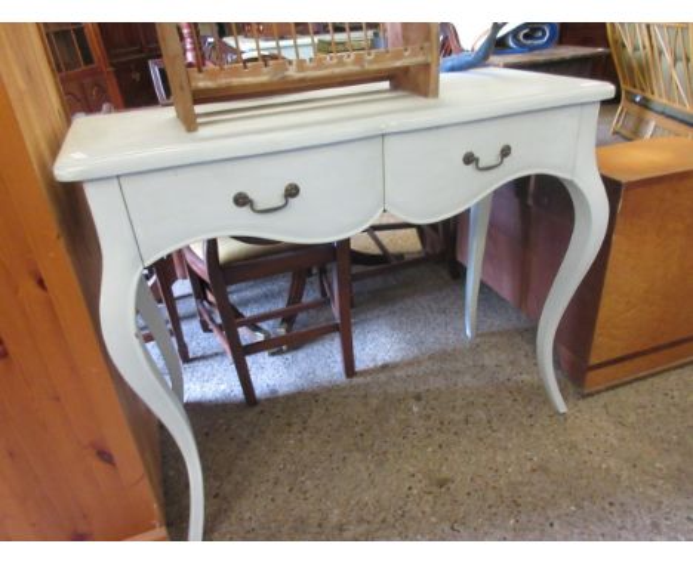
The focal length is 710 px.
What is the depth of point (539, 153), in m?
1.420
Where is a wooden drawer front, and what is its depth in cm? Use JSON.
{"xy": [265, 182], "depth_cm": 124.9}
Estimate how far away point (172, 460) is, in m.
1.756
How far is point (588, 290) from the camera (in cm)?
173.1
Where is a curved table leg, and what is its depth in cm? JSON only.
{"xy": [131, 339], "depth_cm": 125.6}
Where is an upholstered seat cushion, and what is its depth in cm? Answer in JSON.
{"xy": [240, 250], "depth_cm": 185.8}
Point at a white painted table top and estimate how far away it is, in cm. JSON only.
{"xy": [307, 122], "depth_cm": 127.5}
